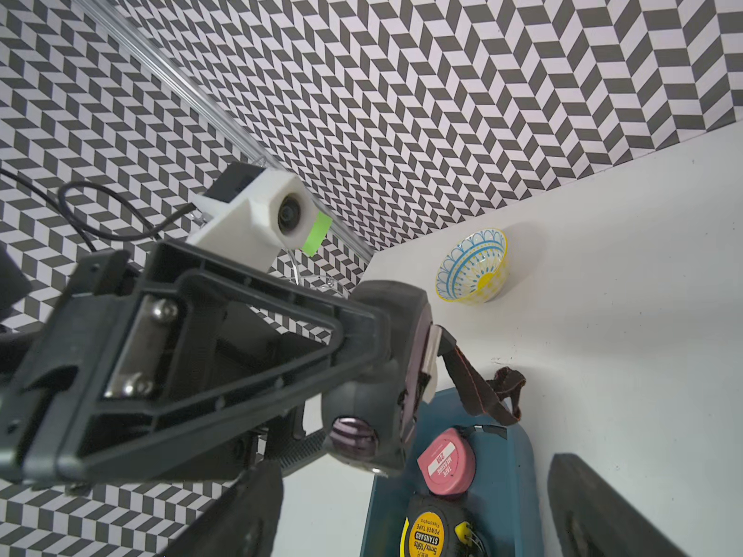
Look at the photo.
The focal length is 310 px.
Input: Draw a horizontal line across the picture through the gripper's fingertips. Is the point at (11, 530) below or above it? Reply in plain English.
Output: The point at (11, 530) appears below the gripper's fingertips in the picture.
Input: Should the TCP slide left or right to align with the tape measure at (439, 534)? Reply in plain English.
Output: The tape measure at (439, 534) lies to the gripper's right.
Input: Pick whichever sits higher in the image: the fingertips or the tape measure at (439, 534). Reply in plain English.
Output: The fingertips are higher in the image.
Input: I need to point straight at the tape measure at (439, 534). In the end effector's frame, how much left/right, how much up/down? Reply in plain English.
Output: To line the gripper up with the tape measure at (439, 534) in its own frame, it should move 3.9 cm to the right and 22.9 cm down.
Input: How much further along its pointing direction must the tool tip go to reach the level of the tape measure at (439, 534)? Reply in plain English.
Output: The axial distance from the jaws to the tape measure at (439, 534) is 10.0 cm.
